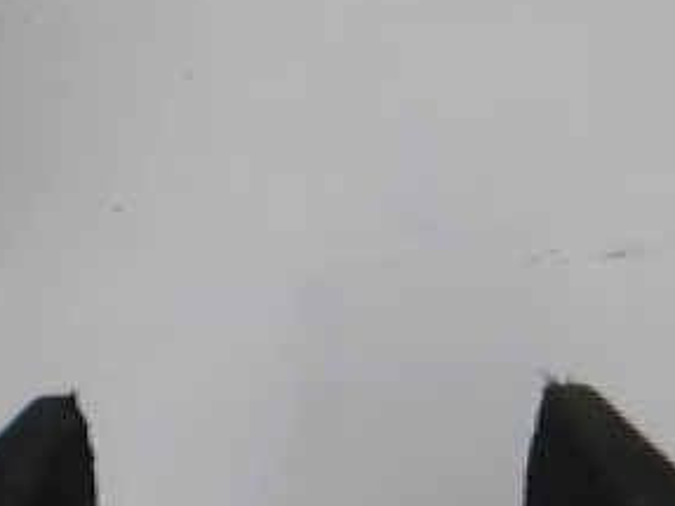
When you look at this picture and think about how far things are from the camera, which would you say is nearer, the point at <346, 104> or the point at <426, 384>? point at <426, 384>
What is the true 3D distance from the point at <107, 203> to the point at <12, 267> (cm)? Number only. 4.0
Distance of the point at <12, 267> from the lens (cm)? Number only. 39.8
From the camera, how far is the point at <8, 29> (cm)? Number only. 45.0
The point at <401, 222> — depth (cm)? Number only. 41.0
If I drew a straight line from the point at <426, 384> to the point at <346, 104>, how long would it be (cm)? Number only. 11.8
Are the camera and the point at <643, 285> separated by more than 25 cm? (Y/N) Y.
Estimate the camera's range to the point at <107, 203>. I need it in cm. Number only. 41.1
